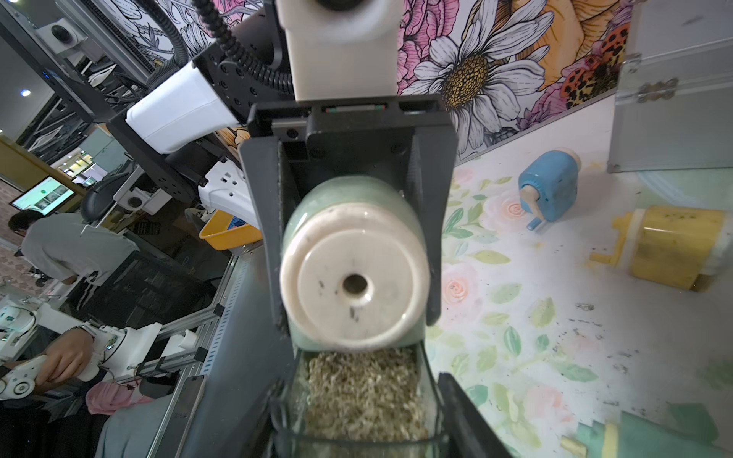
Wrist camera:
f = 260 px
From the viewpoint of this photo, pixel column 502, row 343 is 0.35 meters away.
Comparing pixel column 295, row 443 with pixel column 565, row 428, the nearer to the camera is pixel column 295, row 443.
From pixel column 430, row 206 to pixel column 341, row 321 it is 0.06 meters.
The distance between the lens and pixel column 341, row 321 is 0.08 meters.
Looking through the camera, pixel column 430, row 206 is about 0.11 meters away.
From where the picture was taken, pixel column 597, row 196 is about 0.39 meters away.
